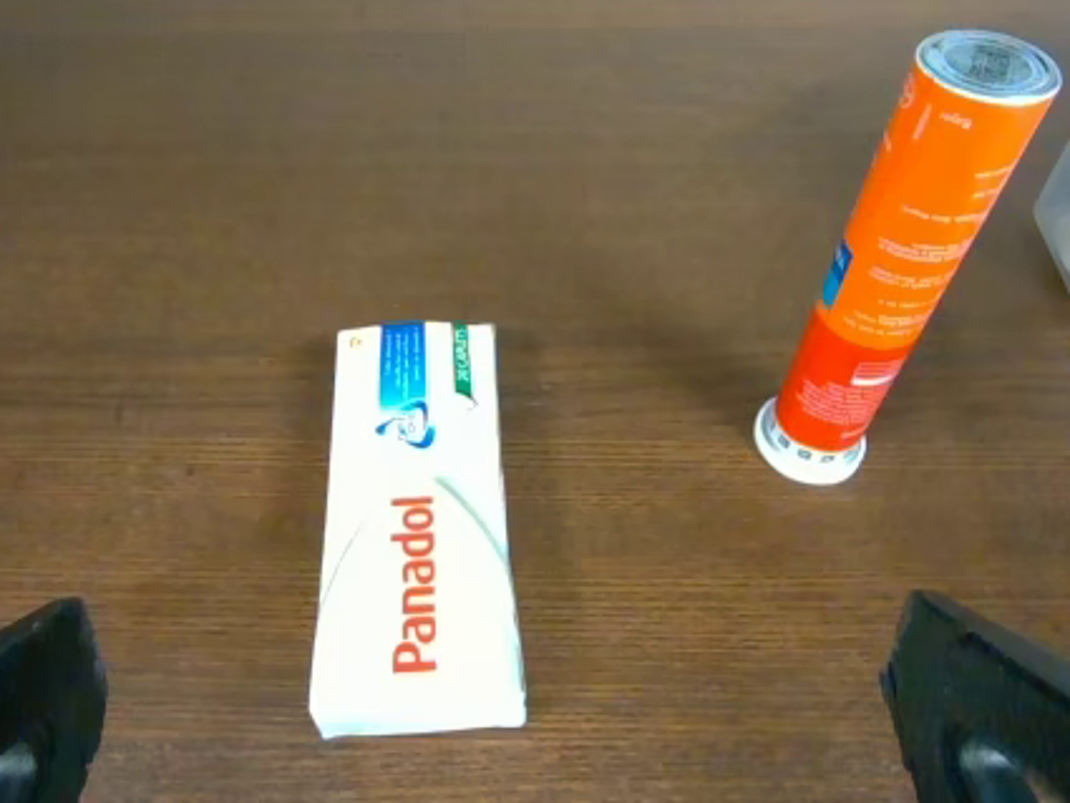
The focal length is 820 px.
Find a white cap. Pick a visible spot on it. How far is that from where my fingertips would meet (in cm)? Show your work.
Where the fingertips would meet: at (495, 640), depth ≈ 9.5 cm
White cap: at (816, 466), depth ≈ 25.8 cm
Forward = object depth - fingertip depth = 25.8 - 9.5 = 16.3 cm
Right of the fingertips ≈ 10.0 cm
Down from the fingertips ≈ 0.3 cm
Distance = sqrt(forward^2 + right^2 + down^2) = sqrt(16.3^2 + 10.0^2 + 0.3^2) = 19.1 cm
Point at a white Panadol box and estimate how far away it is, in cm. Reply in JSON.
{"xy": [419, 648], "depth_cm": 19.9}
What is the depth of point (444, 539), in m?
0.216
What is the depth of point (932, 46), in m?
0.172
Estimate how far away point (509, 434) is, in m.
0.274
